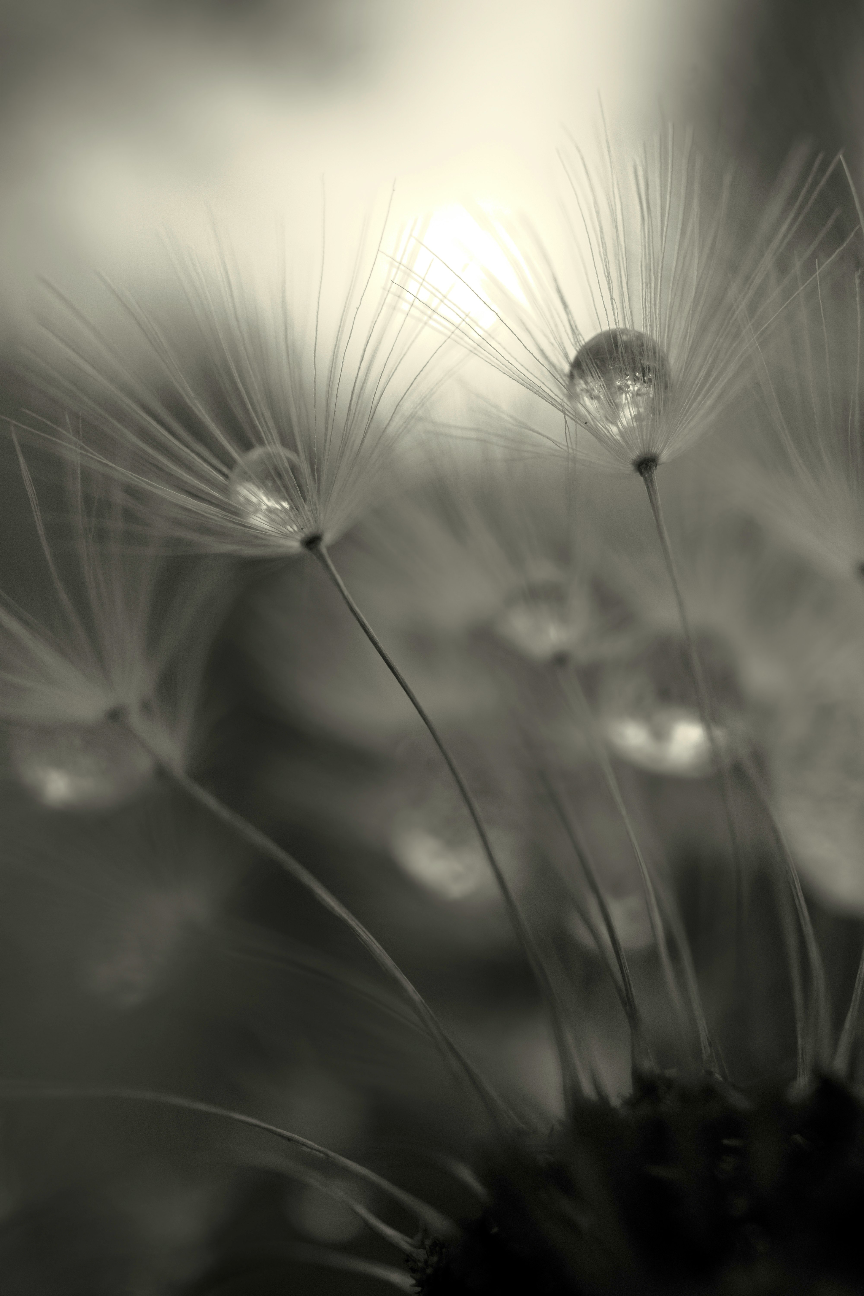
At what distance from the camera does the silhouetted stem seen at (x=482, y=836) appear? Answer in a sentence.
The camera is separated from the silhouetted stem seen at (x=482, y=836) by 2.0 cm.
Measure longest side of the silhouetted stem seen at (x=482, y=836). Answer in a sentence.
Measured end to end, the silhouetted stem seen at (x=482, y=836) is approximately 1.1 cm.
